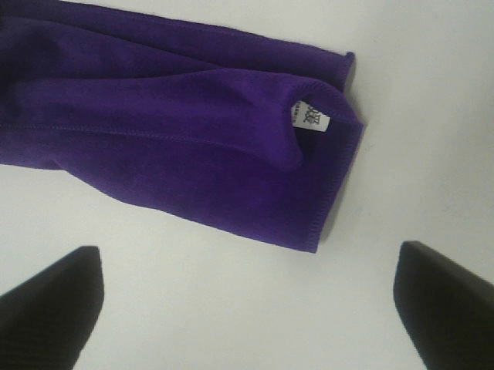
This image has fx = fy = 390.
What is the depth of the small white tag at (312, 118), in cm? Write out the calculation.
True size ≈ 2.6 cm
Edge pixels: (291, 111), (328, 124)
Apparent size = √((328 - 291)² + (124 - 111)²) = 39 px
Distance from the camera = focal length · true size / apparent size = 390 · 2.6 / 39 = 26.0 cm
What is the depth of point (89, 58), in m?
0.27
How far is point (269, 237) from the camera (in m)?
0.26
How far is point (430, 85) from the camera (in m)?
0.24
